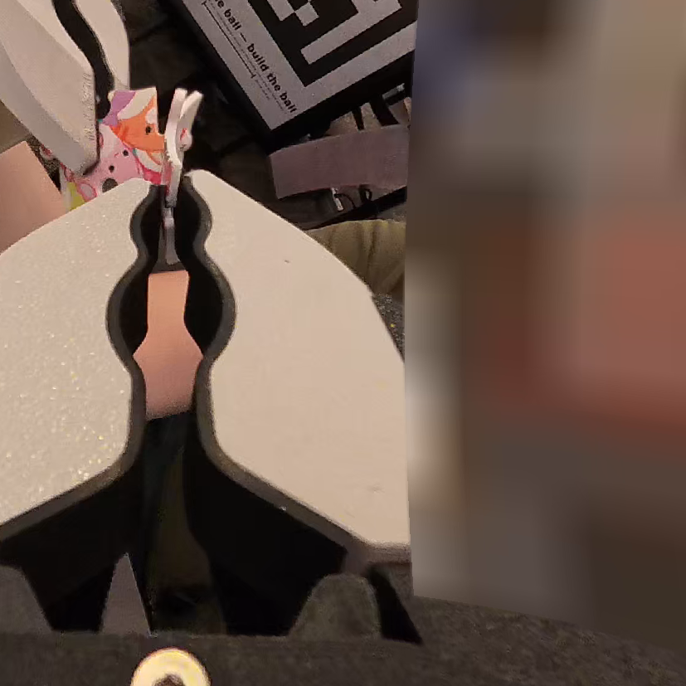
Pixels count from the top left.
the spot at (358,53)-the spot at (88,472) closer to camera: the spot at (88,472)
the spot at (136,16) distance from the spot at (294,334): 217.6 cm
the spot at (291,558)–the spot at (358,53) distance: 69.5 cm
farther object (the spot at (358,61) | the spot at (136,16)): the spot at (136,16)
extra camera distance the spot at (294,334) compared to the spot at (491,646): 2.4 cm
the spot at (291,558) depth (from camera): 7.3 cm
